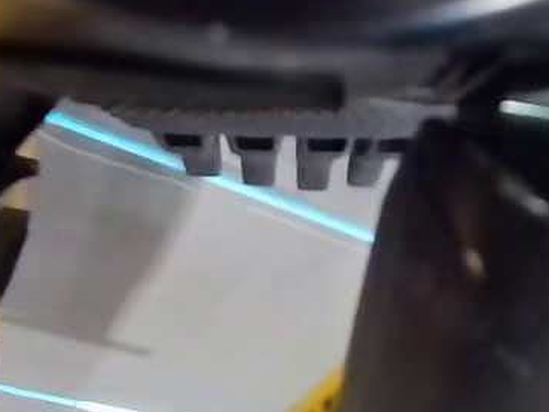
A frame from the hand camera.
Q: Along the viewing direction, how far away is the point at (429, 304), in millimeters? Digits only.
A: 47
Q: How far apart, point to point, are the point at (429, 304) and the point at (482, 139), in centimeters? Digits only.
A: 1.8
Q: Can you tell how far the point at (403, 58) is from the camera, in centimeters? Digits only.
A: 4.6
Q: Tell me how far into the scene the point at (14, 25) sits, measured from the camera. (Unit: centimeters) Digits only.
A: 4.7
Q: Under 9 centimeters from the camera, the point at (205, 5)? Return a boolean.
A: true
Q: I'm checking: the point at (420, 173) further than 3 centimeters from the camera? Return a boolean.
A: true
